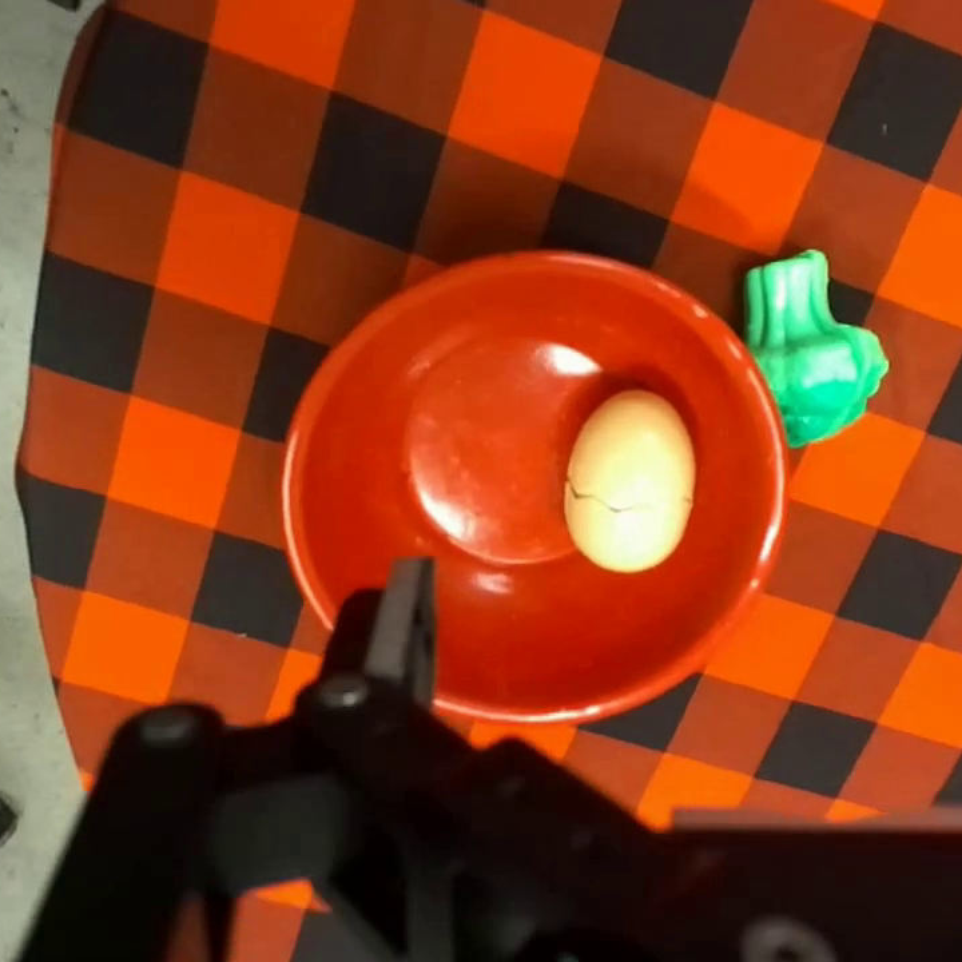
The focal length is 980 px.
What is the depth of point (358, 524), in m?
0.35
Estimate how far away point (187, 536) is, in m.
0.37
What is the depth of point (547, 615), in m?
0.38
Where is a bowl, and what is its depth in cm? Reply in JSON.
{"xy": [488, 441], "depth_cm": 36.6}
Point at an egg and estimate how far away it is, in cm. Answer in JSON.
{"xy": [629, 483], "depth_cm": 32.9}
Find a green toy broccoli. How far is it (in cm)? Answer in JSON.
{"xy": [809, 353], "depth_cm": 31.3}
